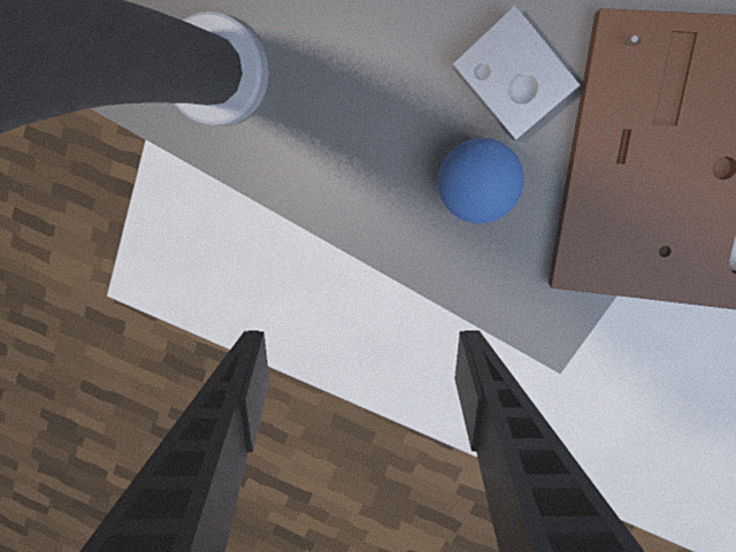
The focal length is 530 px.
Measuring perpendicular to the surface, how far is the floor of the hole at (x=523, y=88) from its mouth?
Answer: 0.011 meters
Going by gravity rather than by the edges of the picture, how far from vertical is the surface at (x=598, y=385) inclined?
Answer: 90 degrees
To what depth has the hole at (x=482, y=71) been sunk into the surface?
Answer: 0.009 meters
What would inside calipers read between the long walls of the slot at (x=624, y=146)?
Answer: 0.007 meters
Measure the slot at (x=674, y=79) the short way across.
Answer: 0.017 meters
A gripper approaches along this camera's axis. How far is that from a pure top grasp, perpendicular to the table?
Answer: 17 degrees
